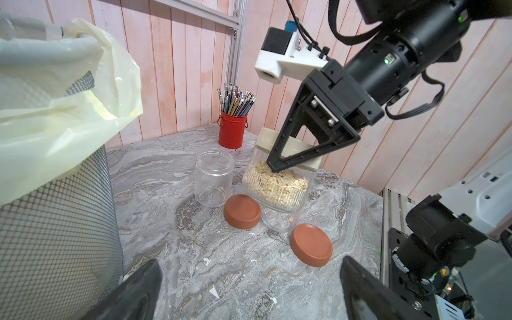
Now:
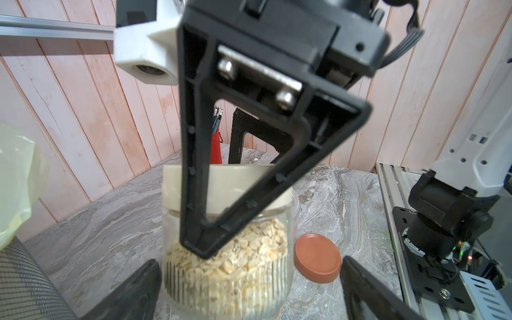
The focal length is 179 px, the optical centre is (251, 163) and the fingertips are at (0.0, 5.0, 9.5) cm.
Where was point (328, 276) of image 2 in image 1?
[317, 261]
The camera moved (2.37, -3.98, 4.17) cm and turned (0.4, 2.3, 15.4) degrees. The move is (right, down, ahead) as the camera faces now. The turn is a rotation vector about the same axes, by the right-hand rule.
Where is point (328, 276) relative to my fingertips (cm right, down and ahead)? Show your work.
Match in image 1: (317, 261)
Lens distortion: small
With the camera's turn undone = (317, 261) rotated by (-0.4, -2.3, -15.4) degrees = (333, 241)
Parallax in y = 241 - 276 = -35 px
Pixels from centre = 241 - 163 = 78 px
Depth = (focal length * move down - pixels from centre * move ahead) / parallax = (179 * (-3.98) - 78 * 4.17) / (-35) = (-712.42 - 325.26) / (-35) = -1037.68 / (-35) = 29.6 cm
Right of the camera ~ 12.8 cm
Down from the camera ~ 17.5 cm
From the fingertips = (right, down, depth) - fingertips = (12.8, 17.5, 29.6) - (0.0, 5.0, 9.5) = (12.8, 12.5, 20.1) cm
Is that point where the fingertips would close? no
